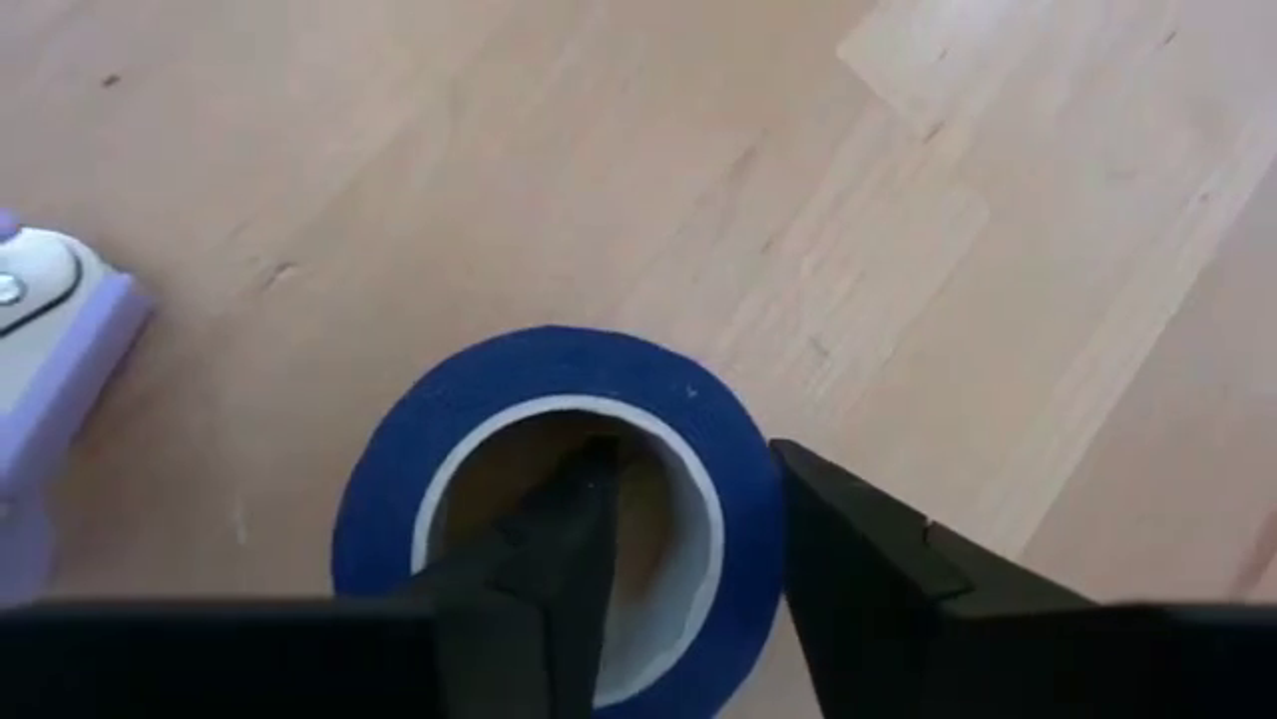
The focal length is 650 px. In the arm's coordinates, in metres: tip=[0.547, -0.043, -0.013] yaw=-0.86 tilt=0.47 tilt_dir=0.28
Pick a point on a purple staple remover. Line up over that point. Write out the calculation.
Purple staple remover: pixel (72, 306)
Where the gripper would land: (698, 467)
Error right in the picture ≈ -0.084 m
Error up in the picture ≈ 0.024 m
Picture right, in the arm's axes = (cos(yaw), sin(yaw)) = (cos(-0.86), sin(-0.86)) = (0.652, -0.758)
Picture up, in the arm's axes = (-sin(yaw), cos(yaw)) = (0.758, 0.652)
Move = error right * picture right + error up * picture up = -0.084 * (0.652, -0.758) + 0.024 * (0.758, 0.652) = (-0.037, 0.079) m
New position = tip + move = (0.547, -0.043) + (-0.037, 0.079) = (0.510, 0.036) m
Distance to move = sqrt((-0.037)^2 + 0.079^2) = 0.087 m
Lined up before the move (within 0.02 m)? 0.087 >= 0.02, so no
